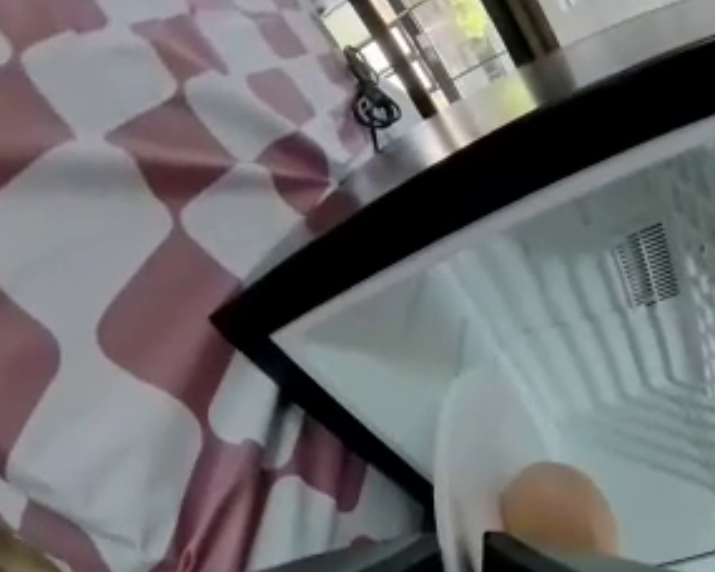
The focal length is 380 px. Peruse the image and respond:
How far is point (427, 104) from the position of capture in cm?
61.7

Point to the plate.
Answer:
(460, 467)

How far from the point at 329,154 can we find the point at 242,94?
0.301 ft

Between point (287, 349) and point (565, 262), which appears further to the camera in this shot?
point (565, 262)

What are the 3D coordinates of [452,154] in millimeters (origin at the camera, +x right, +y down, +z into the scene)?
(27, -40, 109)

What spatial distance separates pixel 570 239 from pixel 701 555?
32.5cm

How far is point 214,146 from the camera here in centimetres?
26.1

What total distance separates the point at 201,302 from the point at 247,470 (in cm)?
8.9

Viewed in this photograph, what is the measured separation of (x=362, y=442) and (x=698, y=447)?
35.6 cm

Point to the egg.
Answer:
(555, 513)

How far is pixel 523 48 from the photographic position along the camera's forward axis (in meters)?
0.513

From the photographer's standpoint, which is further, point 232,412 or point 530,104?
point 232,412

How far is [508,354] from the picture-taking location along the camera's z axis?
380mm

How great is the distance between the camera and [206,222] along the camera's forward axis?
23.2cm

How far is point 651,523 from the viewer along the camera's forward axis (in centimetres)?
24.2

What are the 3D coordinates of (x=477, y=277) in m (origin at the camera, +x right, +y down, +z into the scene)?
(0.111, -0.010, 0.344)

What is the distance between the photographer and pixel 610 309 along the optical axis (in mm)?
322

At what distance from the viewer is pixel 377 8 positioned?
57.8 cm

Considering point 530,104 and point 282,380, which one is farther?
point 282,380
